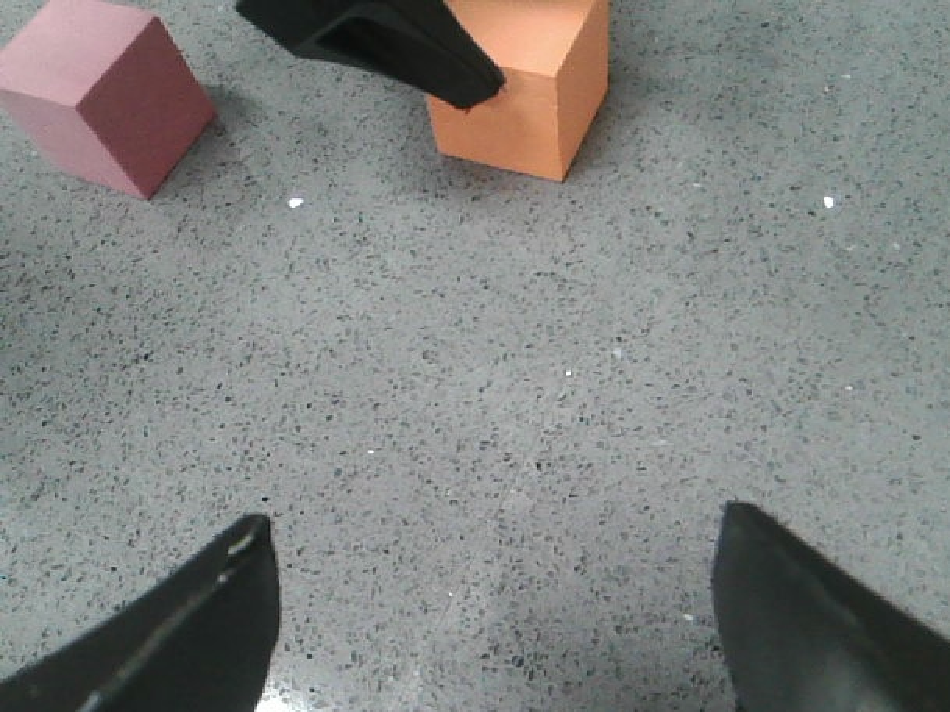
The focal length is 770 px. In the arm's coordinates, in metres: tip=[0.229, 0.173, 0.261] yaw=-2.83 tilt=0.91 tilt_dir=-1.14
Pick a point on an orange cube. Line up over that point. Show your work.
Orange cube: at (549, 46)
Spot straight below the gripper: (586, 699)
Gap right in the image ≈ 0.008 m (measured parallel to the ground, though from here the point appears left of the landing spot)
Gap up in the image ≈ 0.226 m
Image right, in the arm's axes = (cos(yaw), sin(yaw)) = (cos(-2.83), sin(-2.83)) = (-0.952, -0.307)
Image up, in the arm's axes = (-sin(yaw), cos(yaw)) = (0.307, -0.952)
Move = gap right * image right + gap up * image up = 0.008 * (-0.952, -0.307) + 0.226 * (0.307, -0.952) = (0.062, -0.218) m
Goal = tip + move = (0.229, 0.173) + (0.062, -0.218) = (0.291, -0.045) m
Distance to move = sqrt(0.062^2 + (-0.218)^2) = 0.227 m
Lined up already (within 0.02 m)? 0.227 >= 0.02, so no
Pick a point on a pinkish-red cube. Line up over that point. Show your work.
Pinkish-red cube: at (99, 85)
Spot straight below the gripper: (586, 699)
Gap right in the image ≈ -0.181 m
Gap up in the image ≈ 0.233 m
Image right, in the arm's axes = (cos(yaw), sin(yaw)) = (cos(-2.83), sin(-2.83)) = (-0.952, -0.307)
Image up, in the arm's axes = (-sin(yaw), cos(yaw)) = (0.307, -0.952)
Move = gap right * image right + gap up * image up = -0.181 * (-0.952, -0.307) + 0.233 * (0.307, -0.952) = (0.244, -0.166) m
Goal = tip + move = (0.229, 0.173) + (0.244, -0.166) = (0.473, 0.007) m
Distance to move = sqrt(0.244^2 + (-0.166)^2) = 0.295 m
Lined up already (within 0.02 m)? 0.295 >= 0.02, so no
